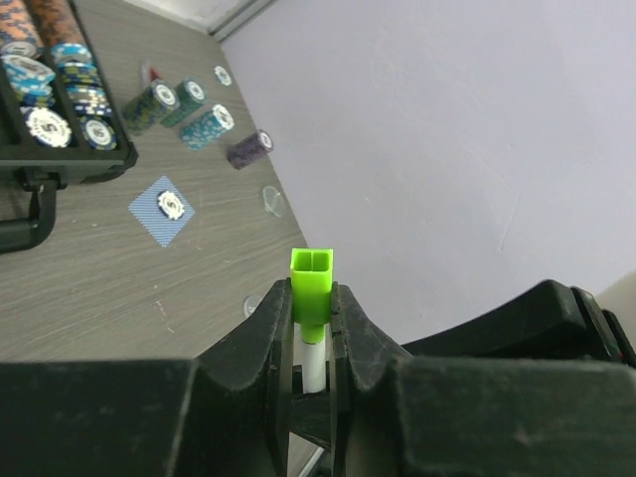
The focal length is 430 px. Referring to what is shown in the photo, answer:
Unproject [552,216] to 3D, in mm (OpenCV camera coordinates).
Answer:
(365, -35, 668)

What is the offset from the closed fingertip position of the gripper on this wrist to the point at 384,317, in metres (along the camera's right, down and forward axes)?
(0.126, 0.128, 0.651)

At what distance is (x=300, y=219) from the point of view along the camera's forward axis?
0.836m

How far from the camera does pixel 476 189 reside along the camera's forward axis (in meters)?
0.707

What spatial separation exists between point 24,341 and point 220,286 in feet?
0.813

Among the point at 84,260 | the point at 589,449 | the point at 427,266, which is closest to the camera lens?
the point at 589,449

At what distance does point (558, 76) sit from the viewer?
0.639 meters

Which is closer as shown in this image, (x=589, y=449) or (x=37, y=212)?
(x=589, y=449)

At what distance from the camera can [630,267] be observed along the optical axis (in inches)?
25.03

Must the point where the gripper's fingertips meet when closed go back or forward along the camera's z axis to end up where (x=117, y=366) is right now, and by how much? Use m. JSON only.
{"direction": "back", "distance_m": 0.115}

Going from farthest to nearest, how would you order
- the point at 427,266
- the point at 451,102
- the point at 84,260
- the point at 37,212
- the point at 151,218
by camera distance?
1. the point at 427,266
2. the point at 451,102
3. the point at 151,218
4. the point at 84,260
5. the point at 37,212

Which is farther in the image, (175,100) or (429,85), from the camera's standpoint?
(429,85)

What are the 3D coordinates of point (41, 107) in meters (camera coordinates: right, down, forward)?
(-0.247, -0.116, 0.378)

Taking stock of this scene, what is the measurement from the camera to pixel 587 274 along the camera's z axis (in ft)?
2.163

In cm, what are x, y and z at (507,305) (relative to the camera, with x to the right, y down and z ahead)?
(7.4, 2.6, 16.8)

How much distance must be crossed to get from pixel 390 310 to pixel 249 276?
11.73 inches

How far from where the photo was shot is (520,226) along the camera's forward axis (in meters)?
0.688

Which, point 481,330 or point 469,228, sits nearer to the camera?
point 481,330

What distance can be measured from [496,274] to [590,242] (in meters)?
0.144

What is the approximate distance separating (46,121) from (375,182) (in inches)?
20.57

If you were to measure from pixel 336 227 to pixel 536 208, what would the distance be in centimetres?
33.9

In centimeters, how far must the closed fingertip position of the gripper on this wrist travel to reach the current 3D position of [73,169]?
34.0

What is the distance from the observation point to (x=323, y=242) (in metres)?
0.825

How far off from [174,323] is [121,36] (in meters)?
0.405

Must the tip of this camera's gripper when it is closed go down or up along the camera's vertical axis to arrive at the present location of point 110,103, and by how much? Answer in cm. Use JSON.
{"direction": "up", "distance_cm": 16.2}

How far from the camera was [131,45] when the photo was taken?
0.599m

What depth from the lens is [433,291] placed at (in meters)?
0.758
